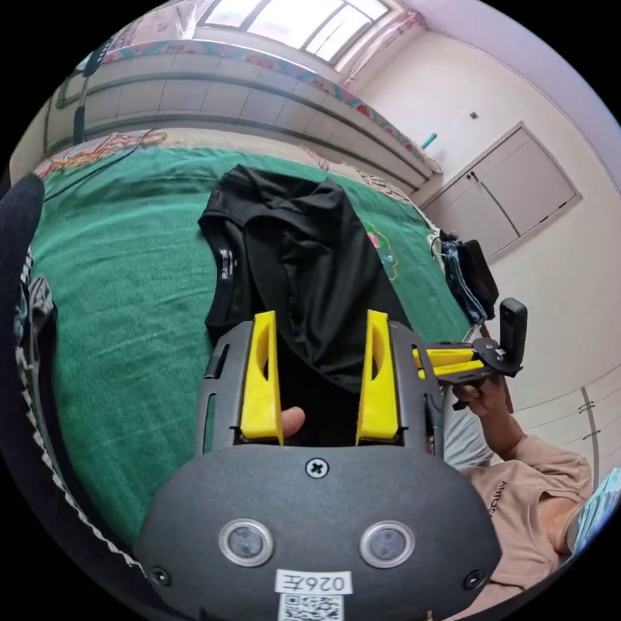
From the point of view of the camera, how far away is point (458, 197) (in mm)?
2012

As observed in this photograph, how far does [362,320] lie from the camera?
379 mm

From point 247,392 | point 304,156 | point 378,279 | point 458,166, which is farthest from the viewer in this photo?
point 458,166

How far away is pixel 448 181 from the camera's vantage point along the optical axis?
202.0cm

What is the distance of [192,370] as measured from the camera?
0.228 m

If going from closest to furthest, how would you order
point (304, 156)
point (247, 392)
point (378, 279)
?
1. point (247, 392)
2. point (378, 279)
3. point (304, 156)

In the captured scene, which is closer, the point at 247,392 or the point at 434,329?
the point at 247,392

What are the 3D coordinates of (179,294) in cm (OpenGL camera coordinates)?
(-19.6, 2.5, -26.1)

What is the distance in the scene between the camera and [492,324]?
78.75 inches

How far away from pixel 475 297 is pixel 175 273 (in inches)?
46.36

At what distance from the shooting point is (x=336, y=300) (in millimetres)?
379

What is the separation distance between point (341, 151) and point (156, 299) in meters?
1.877

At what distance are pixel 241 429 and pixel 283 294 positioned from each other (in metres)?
0.266

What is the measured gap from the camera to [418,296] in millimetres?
609

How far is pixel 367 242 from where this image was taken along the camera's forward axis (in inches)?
20.27

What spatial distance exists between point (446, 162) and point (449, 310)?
2.746 meters

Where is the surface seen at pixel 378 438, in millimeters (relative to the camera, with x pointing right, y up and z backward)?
(24, -45, -58)

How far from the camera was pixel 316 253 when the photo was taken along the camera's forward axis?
0.398 meters

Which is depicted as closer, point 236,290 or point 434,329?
point 236,290

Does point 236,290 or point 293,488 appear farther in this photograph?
point 236,290

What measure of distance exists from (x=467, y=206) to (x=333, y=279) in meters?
2.948

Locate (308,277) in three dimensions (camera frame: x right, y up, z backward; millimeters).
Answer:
(-5, 61, -367)

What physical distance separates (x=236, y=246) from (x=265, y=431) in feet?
1.054
